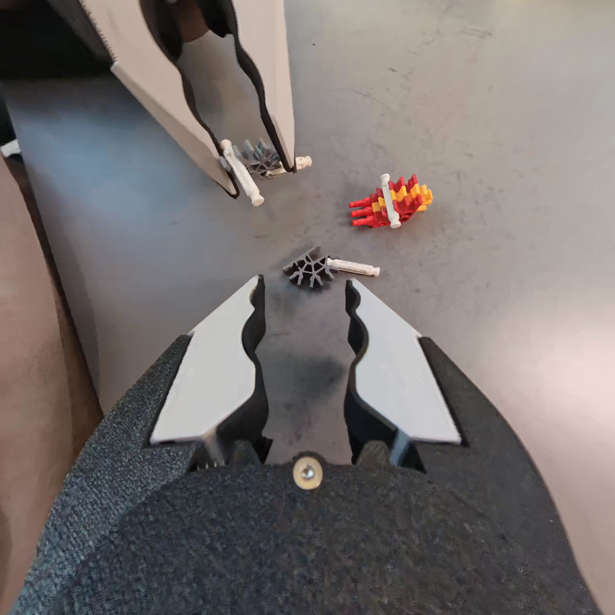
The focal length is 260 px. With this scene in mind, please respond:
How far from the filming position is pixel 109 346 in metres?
0.159

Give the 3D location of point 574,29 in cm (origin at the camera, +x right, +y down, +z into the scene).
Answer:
(19.8, -20.6, 19.3)

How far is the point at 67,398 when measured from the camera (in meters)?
0.135

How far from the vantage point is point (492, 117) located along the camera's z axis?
18.2cm

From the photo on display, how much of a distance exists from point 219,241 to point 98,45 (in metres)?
0.094

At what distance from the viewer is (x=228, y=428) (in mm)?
65

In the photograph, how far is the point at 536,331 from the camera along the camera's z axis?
0.160 meters

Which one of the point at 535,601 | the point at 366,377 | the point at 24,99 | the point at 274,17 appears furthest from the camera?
the point at 24,99

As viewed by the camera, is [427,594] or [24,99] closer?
[427,594]

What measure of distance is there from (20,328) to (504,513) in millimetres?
194

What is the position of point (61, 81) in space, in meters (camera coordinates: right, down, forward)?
(-0.177, -0.162, 0.186)

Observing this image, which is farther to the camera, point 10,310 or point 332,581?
point 10,310

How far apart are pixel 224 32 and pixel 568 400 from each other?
0.928 ft

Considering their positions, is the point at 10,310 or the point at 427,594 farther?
the point at 10,310

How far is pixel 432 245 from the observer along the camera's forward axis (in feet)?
0.553

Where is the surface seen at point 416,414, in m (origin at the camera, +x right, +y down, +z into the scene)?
(0.028, 0.028, 0.067)

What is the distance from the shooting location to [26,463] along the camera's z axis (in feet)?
0.395

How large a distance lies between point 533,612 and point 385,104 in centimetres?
24.0

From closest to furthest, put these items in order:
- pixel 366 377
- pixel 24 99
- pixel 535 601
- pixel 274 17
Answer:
pixel 535 601 → pixel 366 377 → pixel 274 17 → pixel 24 99

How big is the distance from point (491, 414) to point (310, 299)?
112 mm

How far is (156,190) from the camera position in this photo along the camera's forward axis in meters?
0.174

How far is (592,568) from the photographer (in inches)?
5.53

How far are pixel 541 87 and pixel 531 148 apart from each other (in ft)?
0.165
